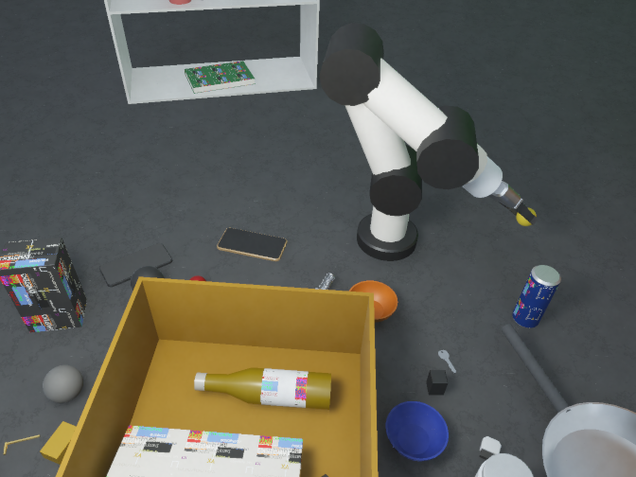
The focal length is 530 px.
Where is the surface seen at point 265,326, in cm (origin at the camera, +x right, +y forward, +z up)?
(-9.5, 95.8, -15.9)

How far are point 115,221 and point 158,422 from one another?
0.547m

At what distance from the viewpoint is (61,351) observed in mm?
982

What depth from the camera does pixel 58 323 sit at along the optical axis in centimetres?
100.5

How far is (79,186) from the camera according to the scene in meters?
1.341

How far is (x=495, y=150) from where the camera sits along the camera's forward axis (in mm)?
1526

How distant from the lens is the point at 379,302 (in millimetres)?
1091

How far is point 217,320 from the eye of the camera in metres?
0.955

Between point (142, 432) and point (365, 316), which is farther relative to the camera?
point (365, 316)

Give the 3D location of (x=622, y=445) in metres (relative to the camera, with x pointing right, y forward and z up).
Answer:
(0.506, 0.885, -0.344)

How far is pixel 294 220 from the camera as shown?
4.180 feet

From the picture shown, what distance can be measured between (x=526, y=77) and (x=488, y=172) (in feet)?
3.570

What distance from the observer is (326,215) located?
4.243 ft

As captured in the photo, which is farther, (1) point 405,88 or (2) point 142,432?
(1) point 405,88

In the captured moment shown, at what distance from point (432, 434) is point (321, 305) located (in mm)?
282

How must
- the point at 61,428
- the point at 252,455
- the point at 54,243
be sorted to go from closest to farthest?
1. the point at 252,455
2. the point at 61,428
3. the point at 54,243

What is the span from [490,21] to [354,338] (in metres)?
1.821
